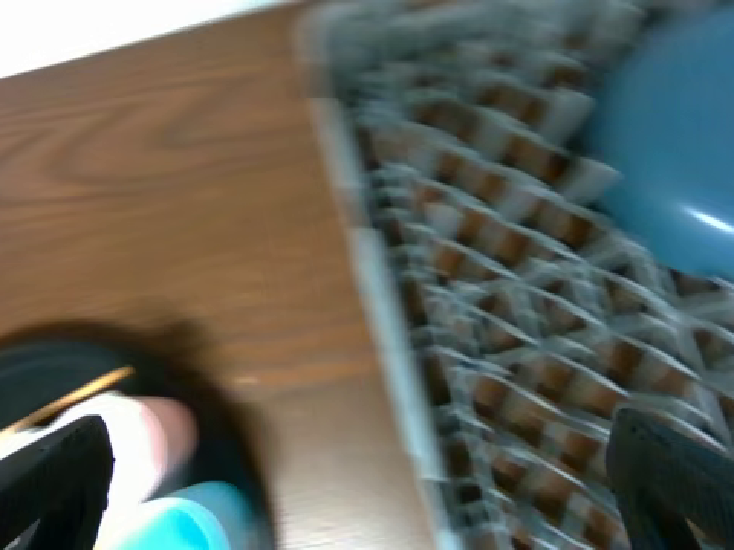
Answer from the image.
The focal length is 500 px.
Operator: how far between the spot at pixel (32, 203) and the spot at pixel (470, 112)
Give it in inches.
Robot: 15.9
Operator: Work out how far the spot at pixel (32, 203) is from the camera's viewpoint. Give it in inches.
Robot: 17.7
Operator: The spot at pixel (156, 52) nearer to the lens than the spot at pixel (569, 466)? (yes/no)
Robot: No
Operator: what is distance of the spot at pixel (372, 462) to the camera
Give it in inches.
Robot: 15.5
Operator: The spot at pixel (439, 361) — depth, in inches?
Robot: 15.3
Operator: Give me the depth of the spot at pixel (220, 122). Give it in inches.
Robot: 17.6
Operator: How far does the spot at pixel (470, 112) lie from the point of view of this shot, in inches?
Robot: 16.6
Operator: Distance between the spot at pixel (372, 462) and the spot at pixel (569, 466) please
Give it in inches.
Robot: 5.9
